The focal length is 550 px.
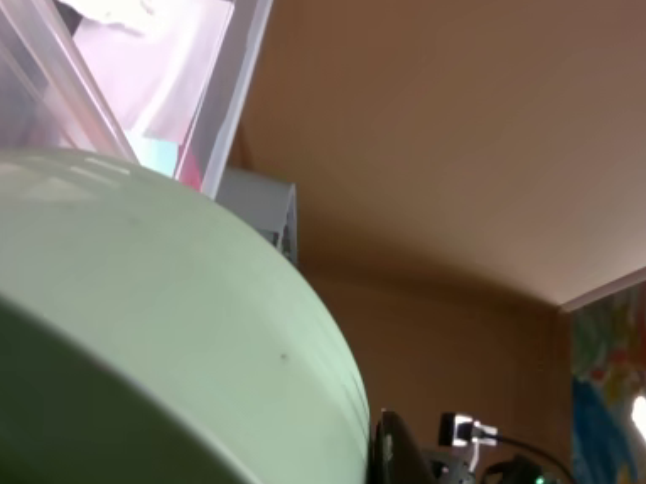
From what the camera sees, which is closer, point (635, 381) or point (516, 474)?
point (516, 474)

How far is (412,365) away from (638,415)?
201.7 cm

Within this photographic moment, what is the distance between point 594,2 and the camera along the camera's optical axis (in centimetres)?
46.8

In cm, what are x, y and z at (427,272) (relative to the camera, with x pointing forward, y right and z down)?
(115.6, 22.4, 6.5)

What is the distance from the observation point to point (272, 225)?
61.5cm

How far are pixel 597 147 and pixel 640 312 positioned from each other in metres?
2.652

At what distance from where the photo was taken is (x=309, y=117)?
0.725 m

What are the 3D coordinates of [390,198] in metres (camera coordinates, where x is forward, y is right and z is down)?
(0.894, 0.112, -0.072)

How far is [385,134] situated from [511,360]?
0.754 meters

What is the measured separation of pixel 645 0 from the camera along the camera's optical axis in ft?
1.494

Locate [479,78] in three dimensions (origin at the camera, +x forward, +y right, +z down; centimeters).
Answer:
(58.9, 17.2, -17.9)

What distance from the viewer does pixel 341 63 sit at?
0.611 m

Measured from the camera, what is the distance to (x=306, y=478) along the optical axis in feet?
0.205

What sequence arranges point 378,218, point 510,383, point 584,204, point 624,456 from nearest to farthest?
1. point 584,204
2. point 378,218
3. point 510,383
4. point 624,456

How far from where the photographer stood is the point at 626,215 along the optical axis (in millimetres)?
791

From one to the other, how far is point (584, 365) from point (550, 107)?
258.4 centimetres

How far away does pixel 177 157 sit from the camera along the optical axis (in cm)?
22.4

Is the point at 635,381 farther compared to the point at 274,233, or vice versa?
the point at 635,381

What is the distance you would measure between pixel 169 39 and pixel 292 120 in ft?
1.663

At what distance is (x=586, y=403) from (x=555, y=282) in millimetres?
2023

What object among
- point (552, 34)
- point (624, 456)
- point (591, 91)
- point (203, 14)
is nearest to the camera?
point (203, 14)

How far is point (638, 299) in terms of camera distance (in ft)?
9.436

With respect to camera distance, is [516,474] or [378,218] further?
[378,218]
